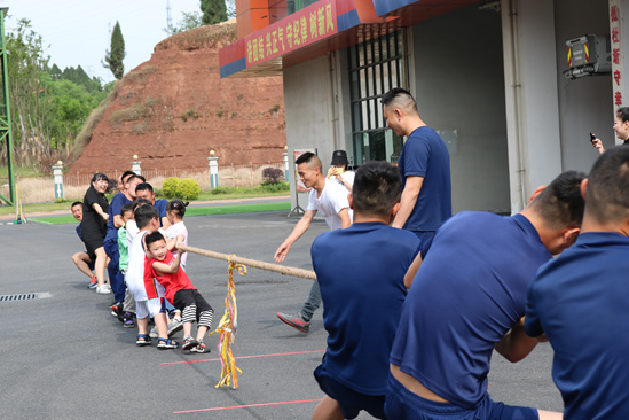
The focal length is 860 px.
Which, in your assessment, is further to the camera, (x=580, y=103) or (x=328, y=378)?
(x=580, y=103)

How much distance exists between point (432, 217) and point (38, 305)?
25.8ft

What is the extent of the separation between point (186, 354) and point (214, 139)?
7143cm

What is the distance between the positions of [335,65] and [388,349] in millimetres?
23458

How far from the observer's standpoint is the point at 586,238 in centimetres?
272

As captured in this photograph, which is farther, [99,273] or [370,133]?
[370,133]

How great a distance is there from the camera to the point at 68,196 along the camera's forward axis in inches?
2434

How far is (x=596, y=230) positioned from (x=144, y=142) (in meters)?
77.6

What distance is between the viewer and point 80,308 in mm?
12160

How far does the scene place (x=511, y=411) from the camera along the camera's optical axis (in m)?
3.32

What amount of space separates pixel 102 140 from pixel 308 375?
73.2 metres

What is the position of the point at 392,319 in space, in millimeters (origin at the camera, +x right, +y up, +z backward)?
(372, -523, -4089)

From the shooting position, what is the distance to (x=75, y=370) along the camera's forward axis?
26.6 ft

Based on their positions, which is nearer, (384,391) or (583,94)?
(384,391)

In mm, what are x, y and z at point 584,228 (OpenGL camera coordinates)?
(873, -61, -2769)

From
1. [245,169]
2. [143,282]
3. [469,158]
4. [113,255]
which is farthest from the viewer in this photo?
[245,169]

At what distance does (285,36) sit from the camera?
2599 centimetres

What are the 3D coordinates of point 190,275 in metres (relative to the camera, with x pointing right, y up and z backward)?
(-2.18, -1.16, -15.07)

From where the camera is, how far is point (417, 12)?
67.7ft

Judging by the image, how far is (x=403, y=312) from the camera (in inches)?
135

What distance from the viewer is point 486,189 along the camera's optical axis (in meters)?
23.9

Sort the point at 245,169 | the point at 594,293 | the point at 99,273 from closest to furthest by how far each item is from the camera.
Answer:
1. the point at 594,293
2. the point at 99,273
3. the point at 245,169

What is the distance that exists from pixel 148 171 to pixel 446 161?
69.4 m
